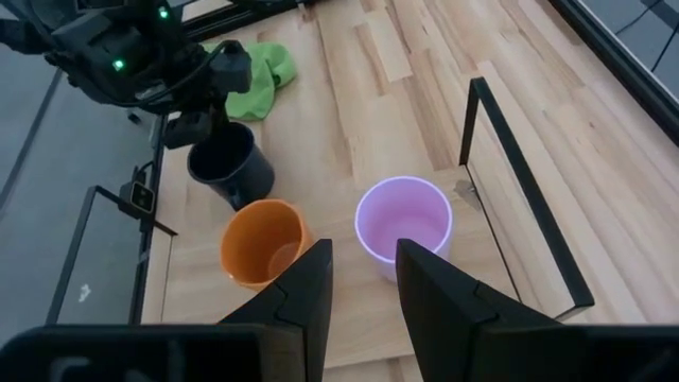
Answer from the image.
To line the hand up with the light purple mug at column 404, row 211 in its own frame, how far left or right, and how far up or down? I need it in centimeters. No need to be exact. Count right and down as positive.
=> [6, 9]
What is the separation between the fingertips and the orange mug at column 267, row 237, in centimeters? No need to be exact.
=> 29
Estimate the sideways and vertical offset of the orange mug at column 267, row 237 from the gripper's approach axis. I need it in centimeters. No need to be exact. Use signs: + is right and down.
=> [-9, 12]
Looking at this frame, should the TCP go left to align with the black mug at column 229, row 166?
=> Yes.
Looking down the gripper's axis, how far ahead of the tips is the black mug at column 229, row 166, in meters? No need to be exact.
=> 0.40
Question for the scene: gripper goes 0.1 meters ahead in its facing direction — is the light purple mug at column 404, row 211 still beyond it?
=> Yes.
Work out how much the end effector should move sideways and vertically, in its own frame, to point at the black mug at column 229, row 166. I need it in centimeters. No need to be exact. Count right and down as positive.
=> [-17, 8]
